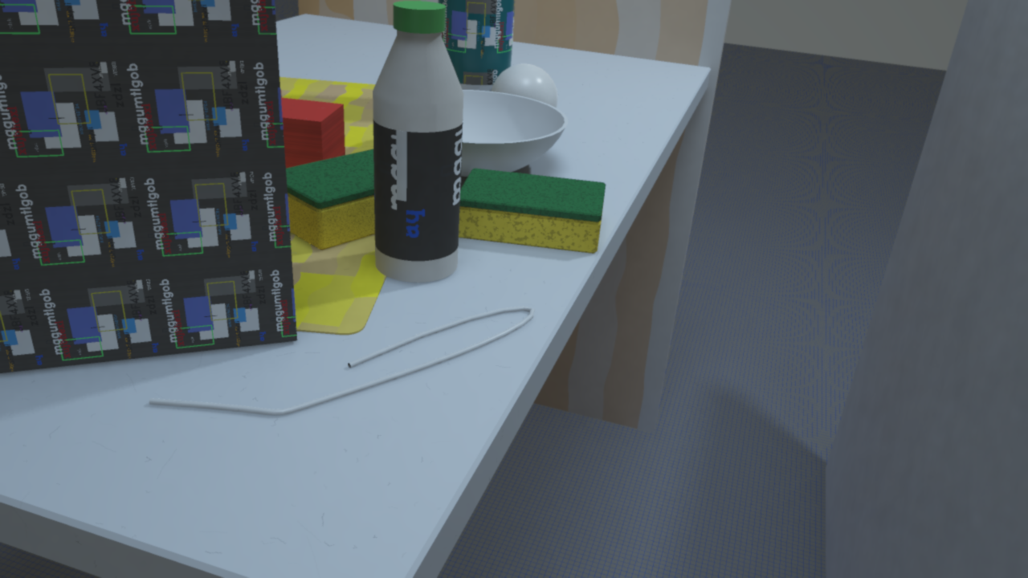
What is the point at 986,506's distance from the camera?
0.60 m

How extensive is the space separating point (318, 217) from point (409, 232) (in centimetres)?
7.5

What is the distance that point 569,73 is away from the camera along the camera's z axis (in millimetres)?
1075

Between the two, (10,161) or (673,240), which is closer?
(10,161)

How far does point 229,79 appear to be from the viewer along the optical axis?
383 mm

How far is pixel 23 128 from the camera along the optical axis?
1.197 feet

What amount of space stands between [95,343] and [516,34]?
3.048ft

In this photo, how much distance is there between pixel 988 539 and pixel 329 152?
0.57 meters

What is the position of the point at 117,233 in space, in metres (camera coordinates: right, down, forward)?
(-0.191, -0.027, 0.399)

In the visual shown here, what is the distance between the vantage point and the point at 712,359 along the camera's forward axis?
66.24 inches

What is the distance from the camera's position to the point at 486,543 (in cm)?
119.5

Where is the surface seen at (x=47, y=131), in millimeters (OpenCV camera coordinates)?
(-207, -70, 369)

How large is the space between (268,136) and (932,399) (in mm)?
692

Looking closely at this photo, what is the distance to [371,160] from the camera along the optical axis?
0.62 m

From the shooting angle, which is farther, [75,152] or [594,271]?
[594,271]

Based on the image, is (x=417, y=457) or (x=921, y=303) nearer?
(x=417, y=457)

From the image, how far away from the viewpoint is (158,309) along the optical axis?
423 mm
